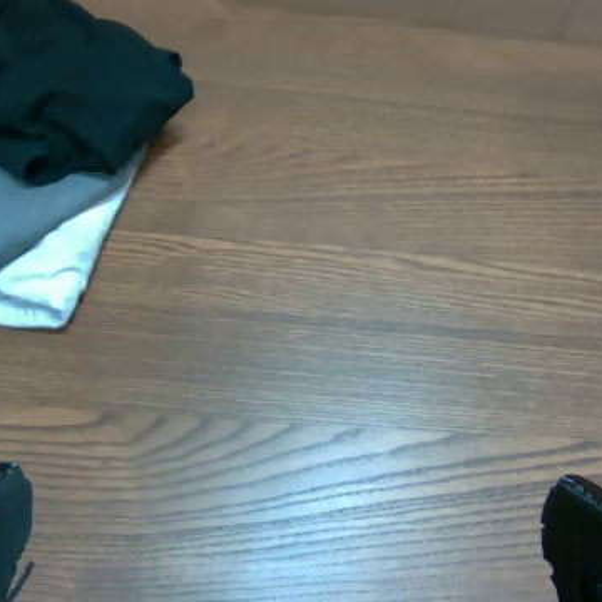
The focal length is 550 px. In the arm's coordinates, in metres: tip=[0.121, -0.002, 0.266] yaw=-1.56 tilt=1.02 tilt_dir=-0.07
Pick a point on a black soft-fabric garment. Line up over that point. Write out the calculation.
Black soft-fabric garment: pixel (57, 91)
Going straight down, the gripper lands at: (227, 596)
Error right in the picture ≈ -0.153 m
Error up in the picture ≈ 0.320 m
Picture right, in the arm's axes = (cos(yaw), sin(yaw)) = (cos(-1.56), sin(-1.56)) = (0.011, -1.000)
Picture up, in the arm's axes = (-sin(yaw), cos(yaw)) = (1.000, 0.011)
Move = error right × picture right + error up × picture up = -0.153 × (0.011, -1.000) + 0.320 × (1.000, 0.011) = (0.318, 0.157) m
Goal = tip + move = (0.121, -0.002) + (0.318, 0.157) = (0.439, 0.155) m
Length of the move = √(0.318² + 0.157²) = 0.355 m
Already lined up (within 0.02 m)? 0.355 ≥ 0.02, so no
